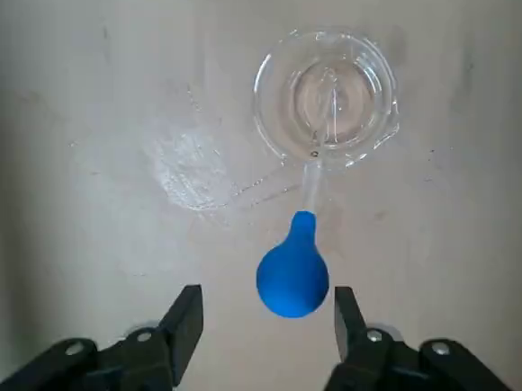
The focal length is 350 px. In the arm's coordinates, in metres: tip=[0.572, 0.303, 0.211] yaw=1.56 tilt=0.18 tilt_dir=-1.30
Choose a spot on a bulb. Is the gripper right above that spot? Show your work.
Bulb: at (292, 276)
Where the gripper would land: (270, 298)
Offset right in the image ≈ 0.011 m
Offset up in the image ≈ 0.012 m
Image right, in the arm's axes = (cos(yaw), sin(yaw)) = (cos(1.56), sin(1.56)) = (0.011, 1.000)
Image up, in the arm's axes = (-sin(yaw), cos(yaw)) = (-1.000, 0.011)
Move = offset right × image right + offset up × image up = 0.011 × (0.011, 1.000) + 0.012 × (-1.000, 0.011) = (-0.012, 0.011) m
Goal = tip + move = (0.572, 0.303) + (-0.012, 0.011) = (0.560, 0.314) m
Distance to move = √((-0.012)² + 0.011²) = 0.016 m
Lined up (within 0.02 m)? 0.016 < 0.02, so yes
